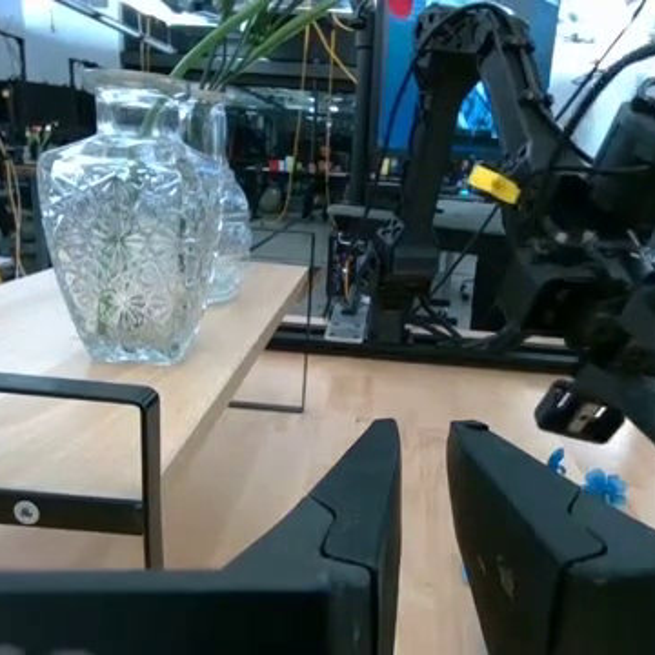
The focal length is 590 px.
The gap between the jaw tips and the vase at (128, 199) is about 0.19 metres.
